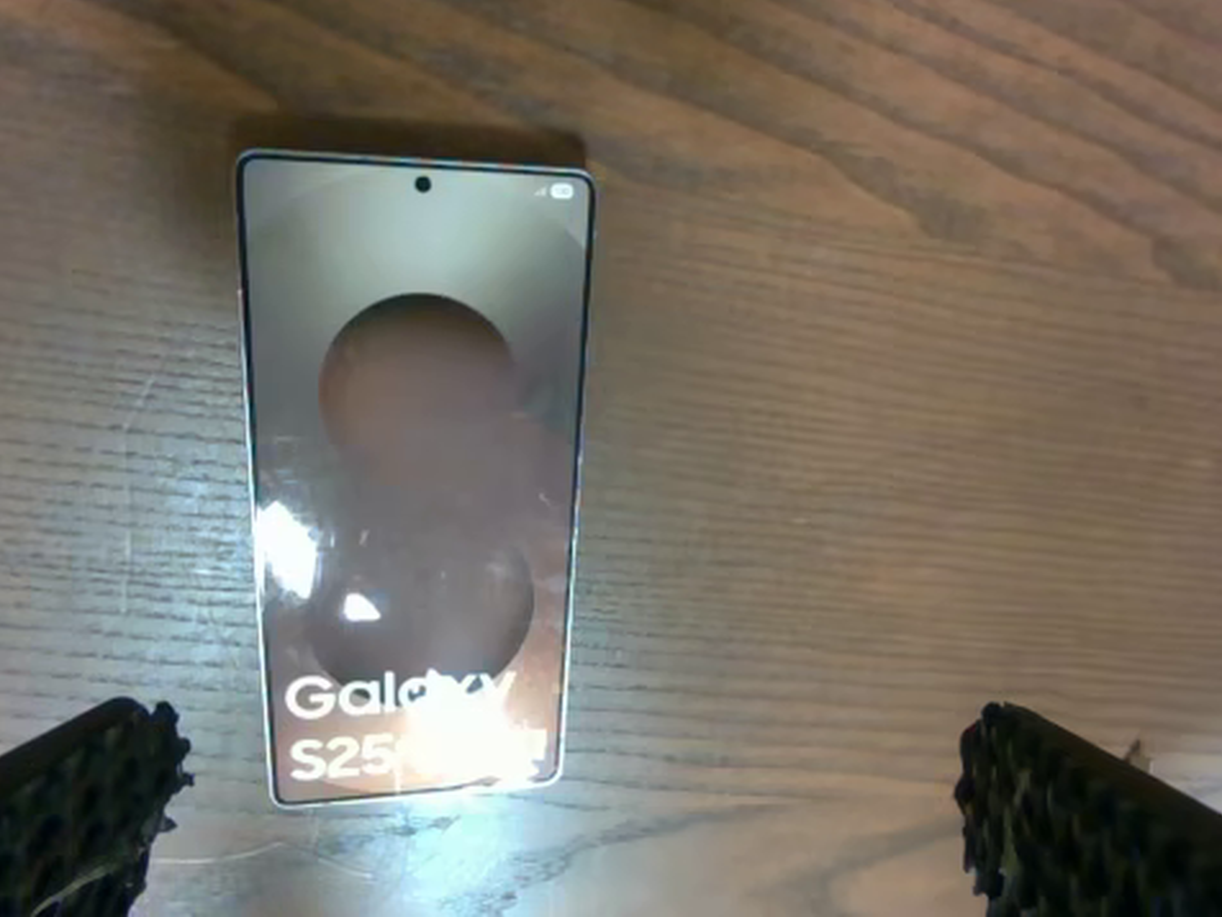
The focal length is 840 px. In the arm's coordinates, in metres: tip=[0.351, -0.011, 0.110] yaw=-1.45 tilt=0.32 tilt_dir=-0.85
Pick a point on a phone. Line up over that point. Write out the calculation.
Phone: pixel (414, 258)
Spot straight below the gripper: (443, 470)
Offset right in the picture: about -0.005 m
Offset up in the picture: about 0.050 m
Picture right, in the arm's axes = (cos(yaw), sin(yaw)) = (cos(-1.45), sin(-1.45)) = (0.121, -0.993)
Picture up, in the arm's axes = (-sin(yaw), cos(yaw)) = (0.993, 0.121)
Move = offset right * picture right + offset up * picture up = -0.005 * (0.121, -0.993) + 0.050 * (0.993, 0.121) = (0.049, 0.011) m
New position = tip + move = (0.351, -0.011) + (0.049, 0.011) = (0.400, 0.000) m
Distance to move = sqrt(0.049^2 + 0.011^2) = 0.050 m
Lined up already (within 0.02 m)? 0.050 >= 0.02, so no
